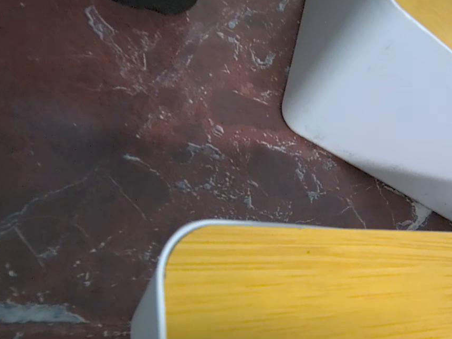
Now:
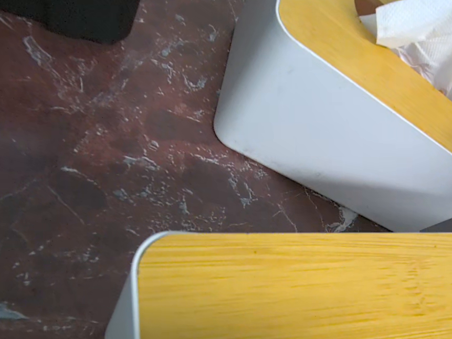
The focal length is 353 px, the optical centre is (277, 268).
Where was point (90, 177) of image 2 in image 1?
[152, 166]
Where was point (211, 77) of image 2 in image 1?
[280, 53]
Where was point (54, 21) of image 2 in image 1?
out of view
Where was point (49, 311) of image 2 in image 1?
[109, 315]
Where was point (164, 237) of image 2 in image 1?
moved
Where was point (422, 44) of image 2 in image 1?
out of view
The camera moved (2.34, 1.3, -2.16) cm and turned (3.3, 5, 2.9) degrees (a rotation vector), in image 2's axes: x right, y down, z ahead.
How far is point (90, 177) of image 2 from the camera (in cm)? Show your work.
In image 1: (152, 166)
Lens distortion: small, but non-square pixels can throw off triangulation
Depth ≈ 19.8 cm
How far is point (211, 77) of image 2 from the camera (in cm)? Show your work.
In image 1: (280, 53)
Lens distortion: small, but non-square pixels can throw off triangulation
Depth ≈ 26.3 cm
